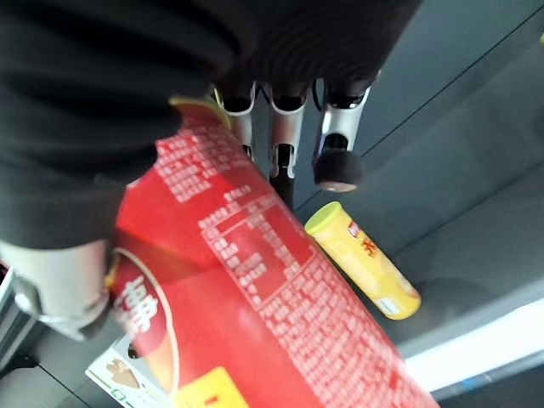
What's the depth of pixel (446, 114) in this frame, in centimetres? 48.5 cm
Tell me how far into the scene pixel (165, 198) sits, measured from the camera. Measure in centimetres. 8.3 cm
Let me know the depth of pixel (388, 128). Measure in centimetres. 51.9 cm
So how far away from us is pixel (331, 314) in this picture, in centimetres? 8.5 cm
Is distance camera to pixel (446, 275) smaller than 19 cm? no
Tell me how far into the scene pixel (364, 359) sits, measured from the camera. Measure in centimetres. 8.2 cm
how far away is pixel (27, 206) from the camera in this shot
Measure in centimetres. 4.9 cm
